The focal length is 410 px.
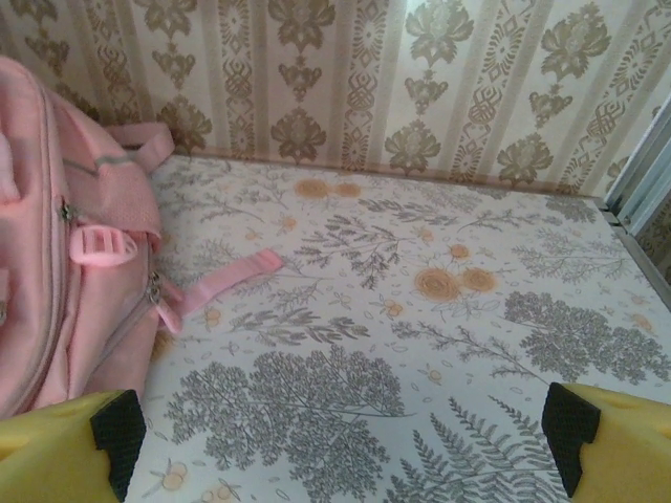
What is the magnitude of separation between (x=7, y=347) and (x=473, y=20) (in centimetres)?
46.4

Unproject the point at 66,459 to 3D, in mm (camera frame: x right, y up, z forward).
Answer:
(-47, -36, 70)

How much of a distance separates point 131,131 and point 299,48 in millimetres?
239

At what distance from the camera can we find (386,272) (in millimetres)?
374

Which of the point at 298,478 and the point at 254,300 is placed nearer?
the point at 298,478

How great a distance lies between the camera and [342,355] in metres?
0.305

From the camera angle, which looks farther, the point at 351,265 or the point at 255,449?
the point at 351,265

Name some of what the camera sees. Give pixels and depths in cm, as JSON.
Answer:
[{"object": "patterned wall", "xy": [418, 84], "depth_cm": 45.6}]

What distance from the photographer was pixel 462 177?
531mm

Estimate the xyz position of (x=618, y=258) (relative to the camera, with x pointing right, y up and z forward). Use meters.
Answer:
(0.290, -0.007, 0.420)

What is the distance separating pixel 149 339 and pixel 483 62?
1.377ft

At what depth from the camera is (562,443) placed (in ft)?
0.288

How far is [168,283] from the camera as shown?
31.1cm

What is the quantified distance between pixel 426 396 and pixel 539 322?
0.131 meters

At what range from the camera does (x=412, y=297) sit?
0.354 meters

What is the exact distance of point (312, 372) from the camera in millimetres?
292

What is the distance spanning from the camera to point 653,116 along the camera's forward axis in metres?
0.464

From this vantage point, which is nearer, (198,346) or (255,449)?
(255,449)
